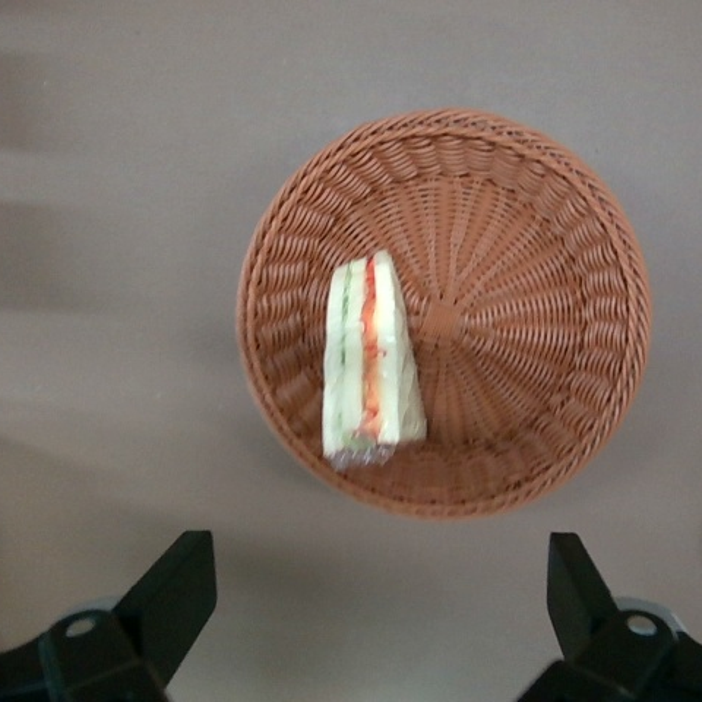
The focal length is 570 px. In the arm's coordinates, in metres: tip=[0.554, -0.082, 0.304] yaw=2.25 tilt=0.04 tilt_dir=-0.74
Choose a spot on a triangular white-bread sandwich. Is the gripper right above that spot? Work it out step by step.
Triangular white-bread sandwich: pixel (373, 408)
Where the gripper would land: (426, 363)
Gap right in the picture ≈ -0.029 m
Gap up in the picture ≈ -0.010 m
Picture right, in the arm's axes = (cos(yaw), sin(yaw)) = (cos(2.25), sin(2.25)) = (-0.628, 0.778)
Picture up, in the arm's axes = (-sin(yaw), cos(yaw)) = (-0.778, -0.628)
Move = gap right · picture right + gap up · picture up = -0.029 · (-0.628, 0.778) + (-0.010) · (-0.778, -0.628) = (0.026, -0.016) m
Target = tip + move = (0.554, -0.082) + (0.026, -0.016) = (0.580, -0.098) m
Distance to move = √(0.026² + (-0.016)²) = 0.031 m
Lined up (within 0.02 m)? 0.031 ≥ 0.02, so no
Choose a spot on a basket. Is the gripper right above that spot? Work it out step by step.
Basket: pixel (514, 247)
Where the gripper would land: (426, 363)
Gap right in the picture ≈ 0.066 m
Gap up in the picture ≈ 0.088 m
Picture right, in the arm's axes = (cos(yaw), sin(yaw)) = (cos(2.25), sin(2.25)) = (-0.628, 0.778)
Picture up, in the arm's axes = (-sin(yaw), cos(yaw)) = (-0.778, -0.628)
Move = gap right · picture right + gap up · picture up = 0.066 · (-0.628, 0.778) + 0.088 · (-0.778, -0.628) = (-0.110, -0.004) m
Target = tip + move = (0.554, -0.082) + (-0.110, -0.004) = (0.444, -0.086) m
Distance to move = √((-0.110)² + (-0.004)²) = 0.110 m
Lined up (within 0.02 m)? 0.110 ≥ 0.02, so no
